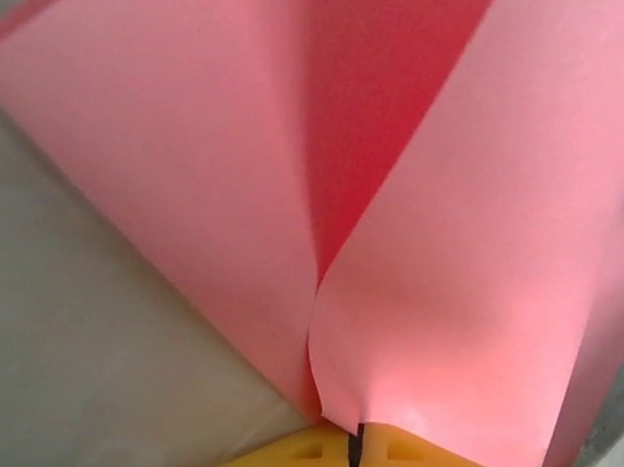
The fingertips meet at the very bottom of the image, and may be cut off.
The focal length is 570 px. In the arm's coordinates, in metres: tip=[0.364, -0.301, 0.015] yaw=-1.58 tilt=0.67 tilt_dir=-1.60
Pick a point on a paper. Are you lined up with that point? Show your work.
Paper: at (475, 182)
Spot straight below the gripper: (347, 446)
Gap right in the image ≈ 0.024 m
Gap up in the image ≈ 0.042 m
Image right, in the arm's axes = (cos(yaw), sin(yaw)) = (cos(-1.58), sin(-1.58)) = (-0.009, -1.000)
Image up, in the arm's axes = (-sin(yaw), cos(yaw)) = (1.000, -0.009)
Move = gap right × image right + gap up × image up = 0.024 × (-0.009, -1.000) + 0.042 × (1.000, -0.009) = (0.042, -0.024) m
Goal = tip + move = (0.364, -0.301) + (0.042, -0.024) = (0.406, -0.325) m
Distance to move = √(0.042² + (-0.024)²) = 0.048 m
Lined up (within 0.02 m)? 0.048 ≥ 0.02, so no
